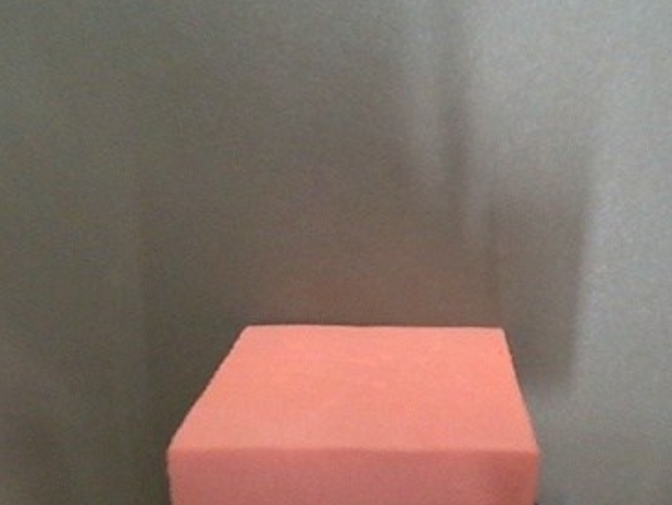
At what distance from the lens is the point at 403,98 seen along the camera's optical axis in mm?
158

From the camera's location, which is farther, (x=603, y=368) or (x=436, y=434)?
(x=603, y=368)

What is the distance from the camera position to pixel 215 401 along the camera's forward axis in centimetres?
13.5

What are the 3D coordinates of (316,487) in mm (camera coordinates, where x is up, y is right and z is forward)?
(-38, -3, 117)

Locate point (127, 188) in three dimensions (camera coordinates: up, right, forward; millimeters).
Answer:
(15, -48, 172)

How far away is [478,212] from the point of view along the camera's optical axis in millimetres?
162

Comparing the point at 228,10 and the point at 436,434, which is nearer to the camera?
the point at 436,434

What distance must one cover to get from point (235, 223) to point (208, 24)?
45mm

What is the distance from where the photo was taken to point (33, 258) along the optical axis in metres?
0.179

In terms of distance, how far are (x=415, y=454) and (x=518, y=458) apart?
0.017 metres

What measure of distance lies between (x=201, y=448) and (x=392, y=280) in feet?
0.220

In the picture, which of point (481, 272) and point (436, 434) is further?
point (481, 272)

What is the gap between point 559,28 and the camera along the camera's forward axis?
150 mm

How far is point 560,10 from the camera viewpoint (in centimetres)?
14.9

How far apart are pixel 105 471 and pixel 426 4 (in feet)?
0.465

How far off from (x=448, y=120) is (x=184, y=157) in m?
0.061

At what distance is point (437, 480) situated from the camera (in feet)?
0.375

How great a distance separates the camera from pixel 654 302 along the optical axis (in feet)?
0.532

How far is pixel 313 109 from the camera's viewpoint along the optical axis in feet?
0.530

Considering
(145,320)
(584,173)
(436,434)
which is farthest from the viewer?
(145,320)

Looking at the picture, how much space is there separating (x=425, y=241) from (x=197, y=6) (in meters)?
0.072

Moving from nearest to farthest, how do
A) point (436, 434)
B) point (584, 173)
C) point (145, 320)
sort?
point (436, 434), point (584, 173), point (145, 320)

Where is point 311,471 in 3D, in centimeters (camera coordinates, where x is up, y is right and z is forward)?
(-3.6, -0.4, 11.6)
